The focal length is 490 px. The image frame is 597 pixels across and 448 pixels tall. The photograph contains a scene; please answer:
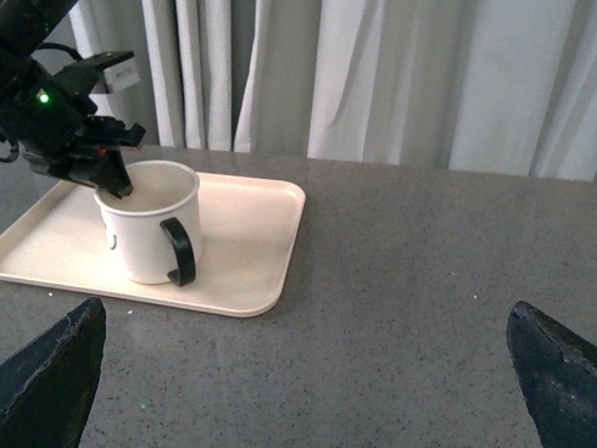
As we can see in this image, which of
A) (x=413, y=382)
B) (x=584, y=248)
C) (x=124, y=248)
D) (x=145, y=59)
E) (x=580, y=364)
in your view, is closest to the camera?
(x=580, y=364)

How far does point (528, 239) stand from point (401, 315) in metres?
0.197

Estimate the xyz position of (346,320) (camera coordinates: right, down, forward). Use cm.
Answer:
(4.1, 8.4, 42.9)

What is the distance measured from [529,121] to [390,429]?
1.369ft

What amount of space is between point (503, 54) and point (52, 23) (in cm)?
46.5

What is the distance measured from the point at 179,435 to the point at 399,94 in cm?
46.0

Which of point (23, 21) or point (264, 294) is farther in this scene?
point (264, 294)

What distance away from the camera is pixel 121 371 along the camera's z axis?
1.227ft

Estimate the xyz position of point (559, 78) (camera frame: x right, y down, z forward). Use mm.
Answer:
(295, -165, 559)

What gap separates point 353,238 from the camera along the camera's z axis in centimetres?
53.0

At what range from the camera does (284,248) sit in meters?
0.510

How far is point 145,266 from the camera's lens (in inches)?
16.95

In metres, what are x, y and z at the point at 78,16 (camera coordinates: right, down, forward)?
(-0.287, -0.272, 0.603)

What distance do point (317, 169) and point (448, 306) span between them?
280 mm

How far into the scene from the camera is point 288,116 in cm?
66.8

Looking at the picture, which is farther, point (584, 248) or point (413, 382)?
point (584, 248)

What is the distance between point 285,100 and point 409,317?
1.151 feet

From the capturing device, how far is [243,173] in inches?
25.33

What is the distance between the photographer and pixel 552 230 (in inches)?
21.76

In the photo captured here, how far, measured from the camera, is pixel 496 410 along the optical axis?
0.363 metres

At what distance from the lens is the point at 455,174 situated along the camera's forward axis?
65.5 centimetres

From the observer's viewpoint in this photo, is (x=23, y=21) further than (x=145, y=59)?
No

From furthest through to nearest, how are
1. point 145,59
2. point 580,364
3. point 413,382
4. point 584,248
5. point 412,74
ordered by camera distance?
point 145,59, point 412,74, point 584,248, point 413,382, point 580,364
